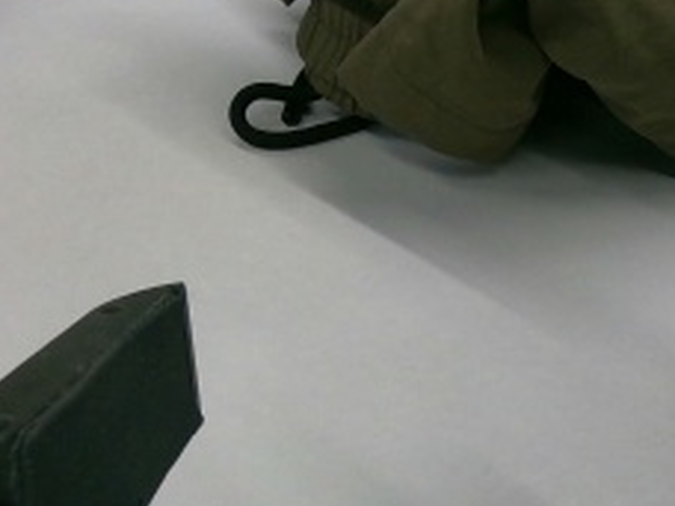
Prompt: Pick the nearer of the black drawstring seen at (279, 110) and the surface at (149, 279).
Response: surface at (149, 279)

Prompt: What distance is there between the surface at (149, 279) and the black drawstring seen at (279, 110)? Measure in centimetres. Digits only.
Response: 8.7

Prompt: What is the distance between the surface at (330, 4) and the surface at (16, 226), measured point to point? Measure in centimetres. Digits only.
Response: 11.3

Prompt: So how far away from us is the surface at (16, 226) in this picture? Measure in centimetres. Digits only.
Response: 19.7

Prompt: Distance of the surface at (439, 418) relative to the surface at (140, 232)? Measure in centimetres. Digits only.
Response: 10.2

Prompt: What distance separates the surface at (140, 232) from the camera? Measure in centimetres. Digits only.
Response: 19.4

